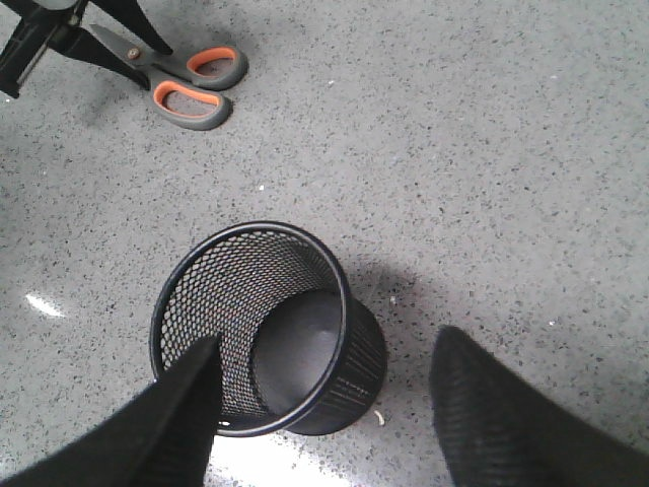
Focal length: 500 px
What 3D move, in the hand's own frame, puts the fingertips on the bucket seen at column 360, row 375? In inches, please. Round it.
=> 1 to the right, then 3 down, then 4 forward
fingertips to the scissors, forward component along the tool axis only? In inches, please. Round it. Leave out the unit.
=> 12
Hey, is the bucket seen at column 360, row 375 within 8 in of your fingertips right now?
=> Yes.
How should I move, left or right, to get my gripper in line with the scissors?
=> left
